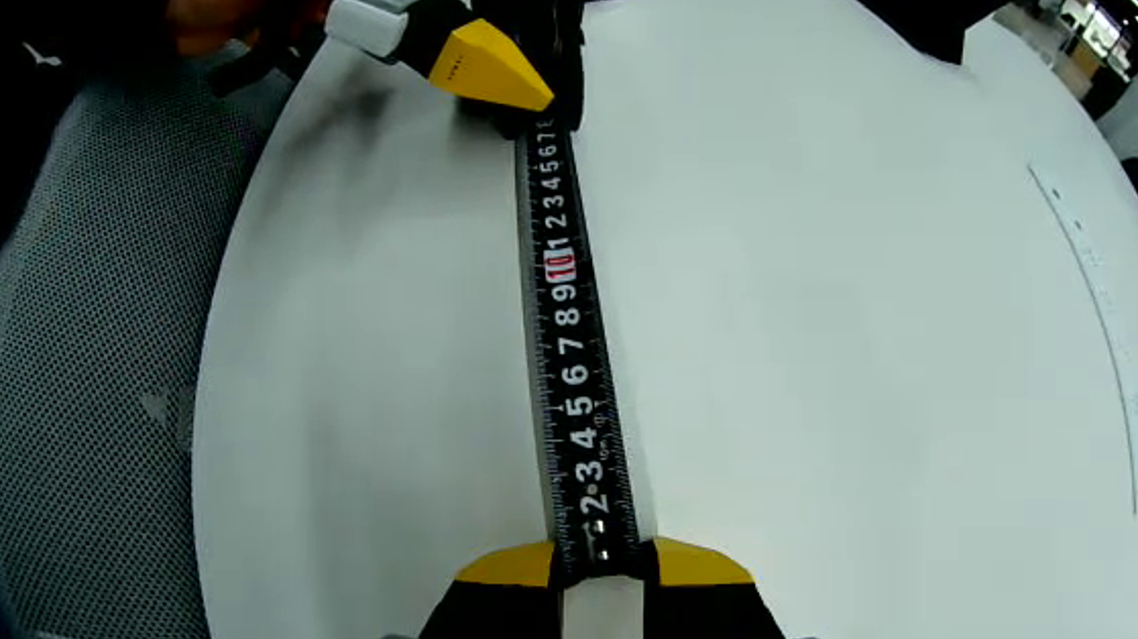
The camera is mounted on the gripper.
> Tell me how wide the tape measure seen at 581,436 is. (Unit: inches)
0.9 in
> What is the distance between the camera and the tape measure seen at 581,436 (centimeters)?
11.6 cm
